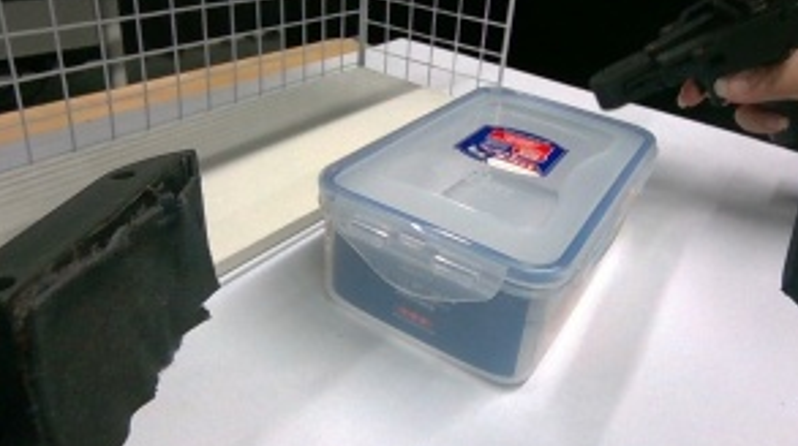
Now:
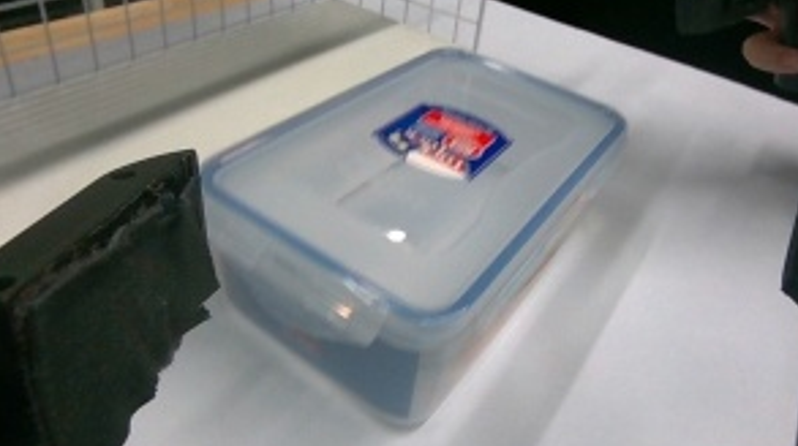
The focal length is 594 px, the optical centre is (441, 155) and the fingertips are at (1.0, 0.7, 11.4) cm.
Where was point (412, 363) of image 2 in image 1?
[521, 317]
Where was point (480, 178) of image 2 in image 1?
[551, 175]
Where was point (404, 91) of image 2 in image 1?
[466, 117]
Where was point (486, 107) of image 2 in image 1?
[538, 127]
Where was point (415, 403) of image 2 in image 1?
[520, 361]
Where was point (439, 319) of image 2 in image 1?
[548, 272]
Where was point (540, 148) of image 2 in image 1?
[591, 155]
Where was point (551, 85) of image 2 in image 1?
[587, 112]
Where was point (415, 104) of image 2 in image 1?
[480, 126]
